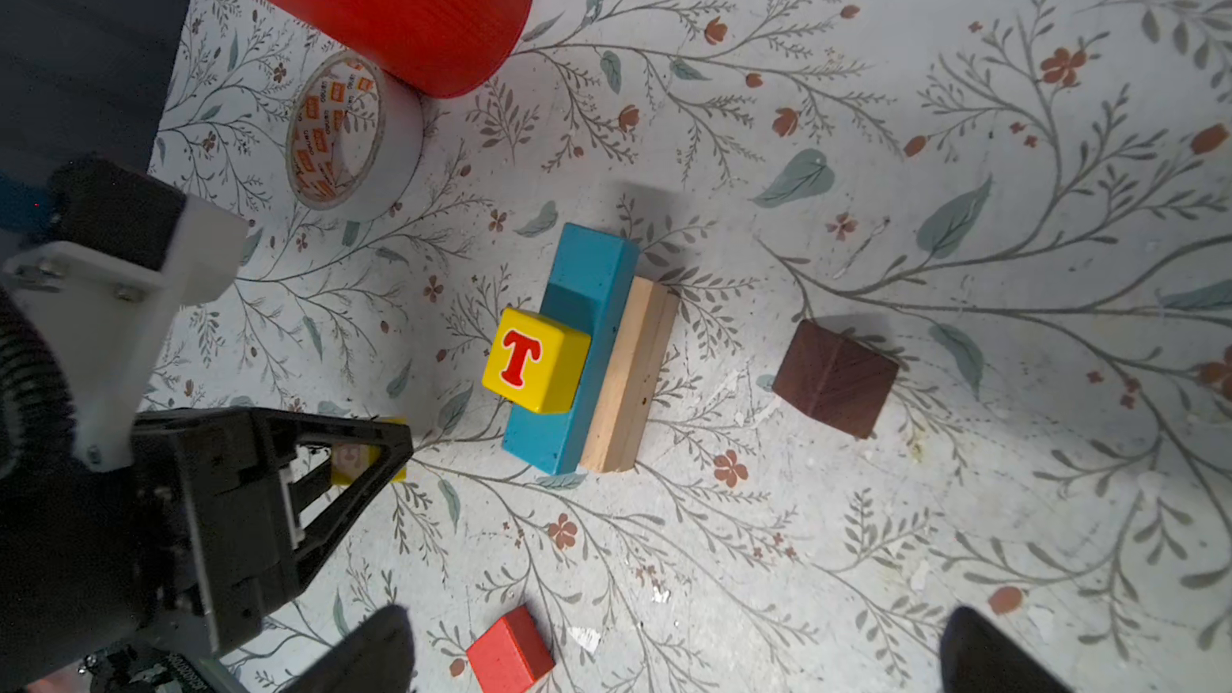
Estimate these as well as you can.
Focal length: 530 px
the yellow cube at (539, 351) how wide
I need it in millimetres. 34 millimetres.
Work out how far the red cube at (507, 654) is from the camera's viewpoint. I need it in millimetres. 238 millimetres.
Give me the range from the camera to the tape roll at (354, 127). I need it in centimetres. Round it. 34 centimetres.
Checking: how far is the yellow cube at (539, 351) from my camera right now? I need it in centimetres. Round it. 19 centimetres.
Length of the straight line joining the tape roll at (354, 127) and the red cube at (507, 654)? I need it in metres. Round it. 0.31 metres.
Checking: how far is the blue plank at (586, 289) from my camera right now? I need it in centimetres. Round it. 21 centimetres.
